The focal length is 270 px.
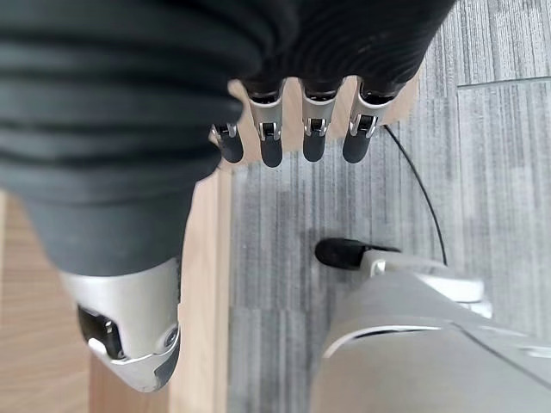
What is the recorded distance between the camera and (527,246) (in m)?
0.50

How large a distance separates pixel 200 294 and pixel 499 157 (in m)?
0.68

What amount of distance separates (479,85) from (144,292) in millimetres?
726

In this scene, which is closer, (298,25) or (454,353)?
(298,25)

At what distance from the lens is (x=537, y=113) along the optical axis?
511 millimetres

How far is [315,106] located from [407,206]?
0.51 metres

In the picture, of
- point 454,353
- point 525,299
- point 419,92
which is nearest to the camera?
point 454,353

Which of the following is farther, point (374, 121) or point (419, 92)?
point (419, 92)

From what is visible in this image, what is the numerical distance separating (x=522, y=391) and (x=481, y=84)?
0.65 meters

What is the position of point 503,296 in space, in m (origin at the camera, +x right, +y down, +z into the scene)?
(0.445, 0.148, 0.502)

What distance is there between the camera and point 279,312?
0.63m

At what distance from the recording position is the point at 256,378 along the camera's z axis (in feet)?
2.07

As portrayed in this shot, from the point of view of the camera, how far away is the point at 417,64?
3.58 inches

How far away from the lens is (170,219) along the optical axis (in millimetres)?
66

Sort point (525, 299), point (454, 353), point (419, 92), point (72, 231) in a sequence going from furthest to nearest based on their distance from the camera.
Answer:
point (419, 92), point (525, 299), point (454, 353), point (72, 231)

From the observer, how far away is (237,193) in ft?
2.30

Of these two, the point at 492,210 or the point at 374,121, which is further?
the point at 492,210

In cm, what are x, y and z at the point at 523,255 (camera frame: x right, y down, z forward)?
(47.9, 7.1, 49.8)

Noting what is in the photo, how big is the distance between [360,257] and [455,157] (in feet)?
0.91

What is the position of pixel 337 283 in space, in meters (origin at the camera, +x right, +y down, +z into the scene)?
(0.165, 0.146, 0.598)

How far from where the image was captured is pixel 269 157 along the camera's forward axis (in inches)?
7.47

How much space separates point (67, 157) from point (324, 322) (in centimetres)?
62.5

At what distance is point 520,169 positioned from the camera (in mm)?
512
